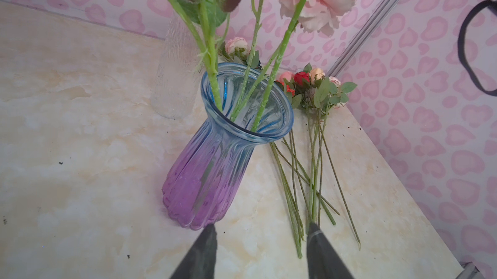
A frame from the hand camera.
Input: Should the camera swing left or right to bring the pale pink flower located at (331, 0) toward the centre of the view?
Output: right
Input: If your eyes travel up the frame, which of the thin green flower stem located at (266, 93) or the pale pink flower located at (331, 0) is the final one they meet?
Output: the pale pink flower
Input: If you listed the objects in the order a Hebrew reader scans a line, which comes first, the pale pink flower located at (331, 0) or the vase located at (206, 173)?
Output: the pale pink flower
